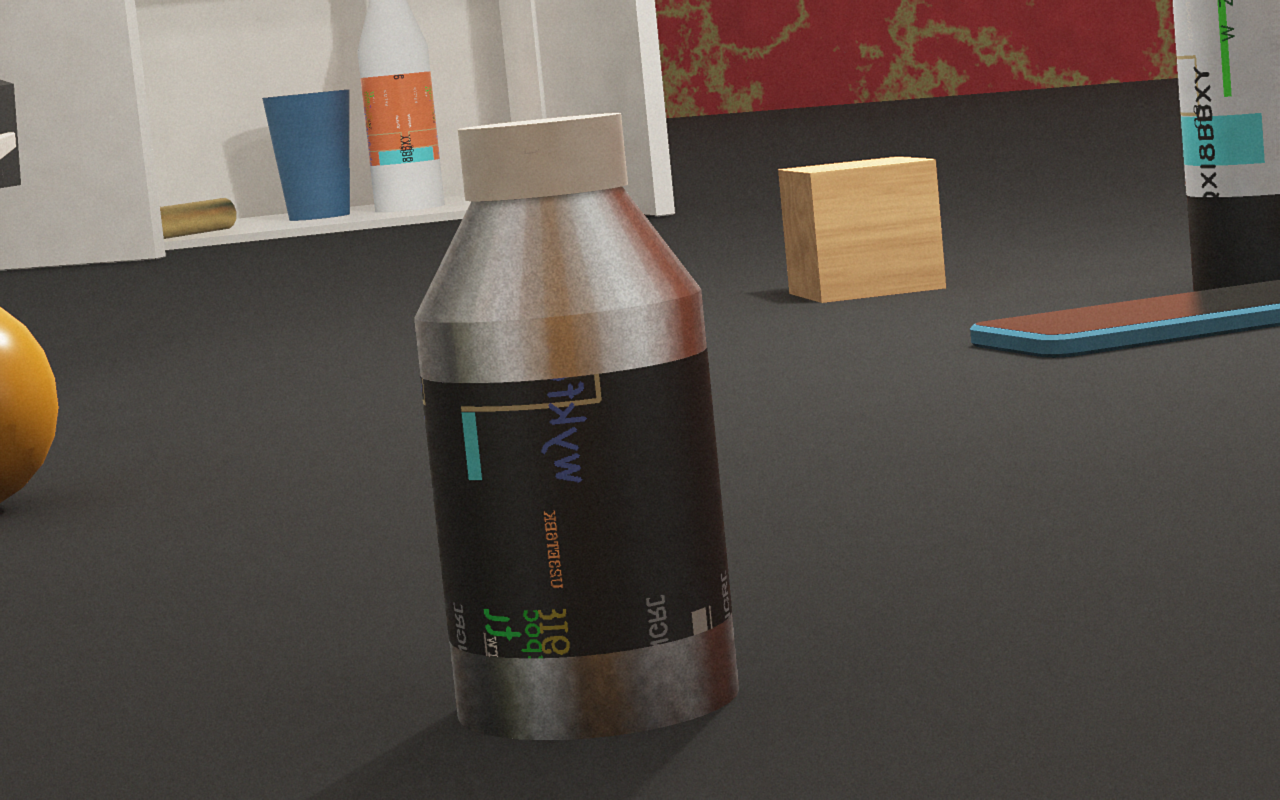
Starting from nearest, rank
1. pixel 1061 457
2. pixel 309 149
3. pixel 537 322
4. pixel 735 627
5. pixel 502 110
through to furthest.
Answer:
pixel 537 322 < pixel 735 627 < pixel 1061 457 < pixel 309 149 < pixel 502 110

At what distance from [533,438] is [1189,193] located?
664 millimetres

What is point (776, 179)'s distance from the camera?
227.0 centimetres

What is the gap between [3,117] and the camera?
4.210 ft

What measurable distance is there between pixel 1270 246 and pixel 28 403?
508mm

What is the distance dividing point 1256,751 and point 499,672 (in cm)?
13.4

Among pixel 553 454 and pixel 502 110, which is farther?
pixel 502 110

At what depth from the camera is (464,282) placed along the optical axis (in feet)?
1.53

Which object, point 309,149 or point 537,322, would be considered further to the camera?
point 309,149

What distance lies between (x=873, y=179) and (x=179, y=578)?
586 millimetres

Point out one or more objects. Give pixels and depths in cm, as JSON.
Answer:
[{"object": "cube", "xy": [862, 229], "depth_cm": 118.5}]

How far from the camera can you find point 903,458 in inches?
28.96

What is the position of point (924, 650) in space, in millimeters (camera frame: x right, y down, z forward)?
(55, 48, 507)

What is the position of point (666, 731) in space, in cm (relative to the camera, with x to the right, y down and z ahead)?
(0.5, 5.9, 46.6)

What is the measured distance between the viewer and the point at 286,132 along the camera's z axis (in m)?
2.22

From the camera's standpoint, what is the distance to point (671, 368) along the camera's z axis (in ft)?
1.53

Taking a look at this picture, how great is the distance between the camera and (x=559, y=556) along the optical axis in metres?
0.46

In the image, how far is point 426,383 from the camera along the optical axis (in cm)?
47.5
